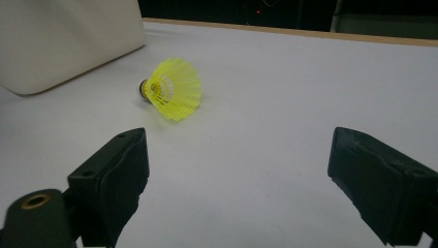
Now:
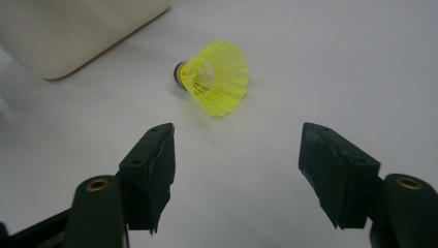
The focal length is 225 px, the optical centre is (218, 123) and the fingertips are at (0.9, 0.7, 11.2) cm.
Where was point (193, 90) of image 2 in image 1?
[156, 102]
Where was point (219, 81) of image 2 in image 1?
[178, 95]
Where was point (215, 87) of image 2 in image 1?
[174, 100]
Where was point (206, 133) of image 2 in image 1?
[163, 135]
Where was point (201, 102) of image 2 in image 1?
[161, 109]
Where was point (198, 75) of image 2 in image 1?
[161, 91]
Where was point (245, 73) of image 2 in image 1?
[199, 88]
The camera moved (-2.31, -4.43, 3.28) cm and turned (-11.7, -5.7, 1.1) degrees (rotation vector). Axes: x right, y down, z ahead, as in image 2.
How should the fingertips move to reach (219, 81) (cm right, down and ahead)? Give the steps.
In image 1: (178, 95)
Lens distortion: small
Without the rotation = (178, 95) rotated by (11.7, 5.7, -1.1) degrees = (198, 48)
Shift in y = 48 - 81 = -33 px
Pixels from centre = 48 - 123 = -75 px
Depth = (focal length · move down - pixels from centre · move ahead) / shift = (225 · (-4.43) - (-75) · 3.28) / (-33) = (-996.75 - (-246)) / (-33) = -750.75 / (-33) = 22.8 cm
Right of the camera = (x - centre x) · depth / focal length = (219 - 218) · 22.8 / 225 = 0.1 cm
Down from the camera = (y - centre y) · depth / focal length = (81 - 123) · 22.8 / 225 = -4.3 cm
From the fingertips = (right, down, depth) - fingertips = (0.1, -4.3, 22.8) - (0.9, 0.7, 11.2) = (-0.8, -5.0, 11.6) cm
If I closed now, would that point be between the fingertips? no
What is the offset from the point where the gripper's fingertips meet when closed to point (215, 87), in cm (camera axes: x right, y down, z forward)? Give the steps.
In image 1: (174, 100)
Lens distortion: small
Without the rotation = (174, 100) rotated by (11.7, 5.7, -1.1) degrees = (195, 53)
Shift in y = 53 - 87 = -34 px
Pixels from centre = 53 - 123 = -70 px
Depth = (focal length · move down - pixels from centre · move ahead) / shift = (225 · (-4.43) - (-70) · 3.28) / (-34) = (-996.75 - (-229.6)) / (-34) = -767.15 / (-34) = 22.6 cm
Right of the camera = (x - centre x) · depth / focal length = (215 - 218) · 22.6 / 225 = -0.3 cm
Down from the camera = (y - centre y) · depth / focal length = (87 - 123) · 22.6 / 225 = -3.6 cm
From the fingertips = (right, down, depth) - fingertips = (-0.3, -3.6, 22.6) - (0.9, 0.7, 11.2) = (-1.2, -4.3, 11.4) cm
If I closed now, would that point be between the fingertips? no
